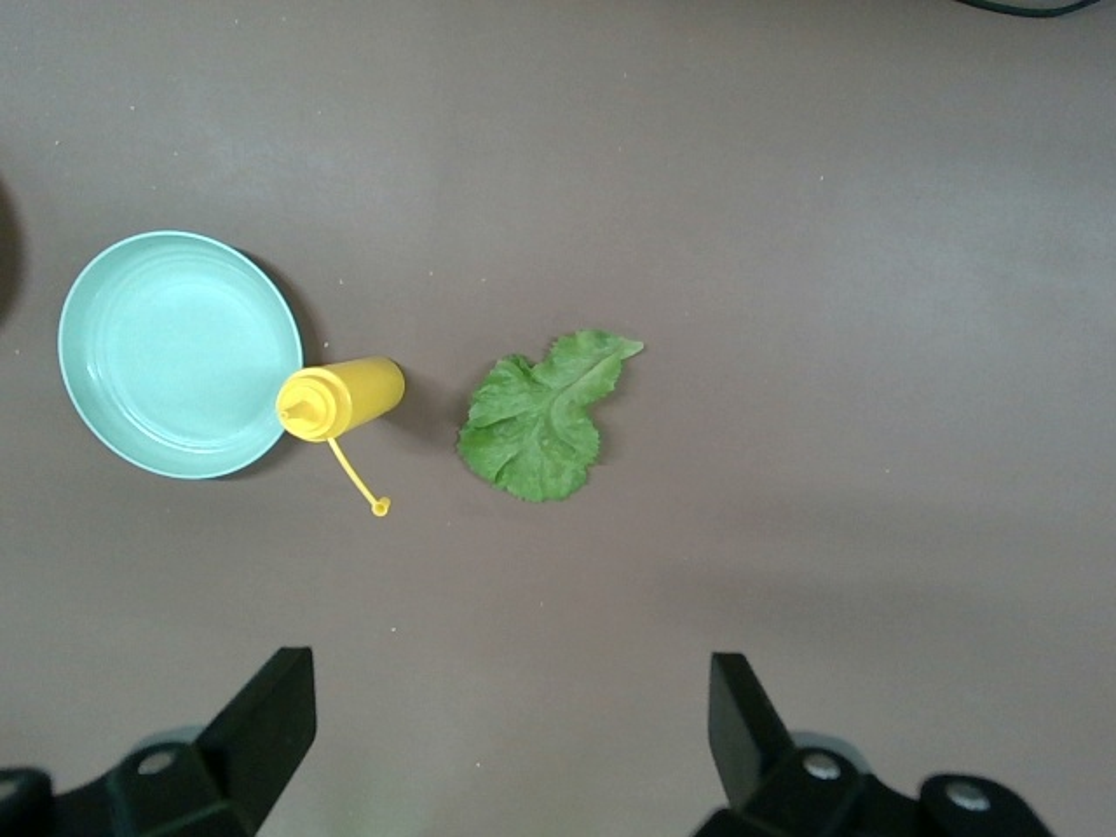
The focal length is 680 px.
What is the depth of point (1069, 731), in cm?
59.6
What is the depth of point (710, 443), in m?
0.56
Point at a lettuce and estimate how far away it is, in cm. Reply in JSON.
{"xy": [544, 415], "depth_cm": 54.9}
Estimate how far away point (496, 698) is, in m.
0.61
